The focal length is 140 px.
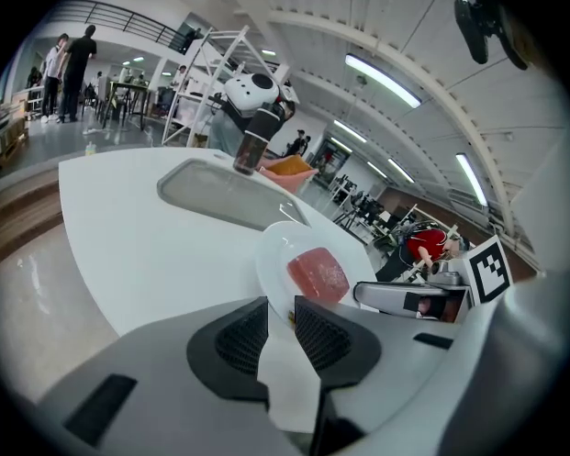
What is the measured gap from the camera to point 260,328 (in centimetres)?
9.2

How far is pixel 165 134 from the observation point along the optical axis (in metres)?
1.27

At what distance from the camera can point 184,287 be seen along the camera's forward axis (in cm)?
12.3

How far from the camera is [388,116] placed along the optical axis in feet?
7.28

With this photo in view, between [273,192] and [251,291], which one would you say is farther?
[273,192]

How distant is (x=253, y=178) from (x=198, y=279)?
41.5 centimetres

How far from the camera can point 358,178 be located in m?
4.61

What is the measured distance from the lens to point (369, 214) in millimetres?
3488

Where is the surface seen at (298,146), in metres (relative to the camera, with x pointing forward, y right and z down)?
(3.919, 0.435, -2.535)

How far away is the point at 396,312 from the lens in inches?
4.65

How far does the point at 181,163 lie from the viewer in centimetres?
29.7

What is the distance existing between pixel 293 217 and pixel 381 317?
1.118 ft

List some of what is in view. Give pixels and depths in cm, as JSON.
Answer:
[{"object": "meat", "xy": [316, 272], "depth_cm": 13.7}]

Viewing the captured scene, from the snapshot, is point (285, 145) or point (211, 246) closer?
point (211, 246)

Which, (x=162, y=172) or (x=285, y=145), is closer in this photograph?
(x=162, y=172)

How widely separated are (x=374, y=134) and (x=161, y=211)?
4796 millimetres

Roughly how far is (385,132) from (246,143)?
163.26 inches

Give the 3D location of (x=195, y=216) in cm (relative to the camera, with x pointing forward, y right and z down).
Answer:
(20.4, -14.8, -1.8)
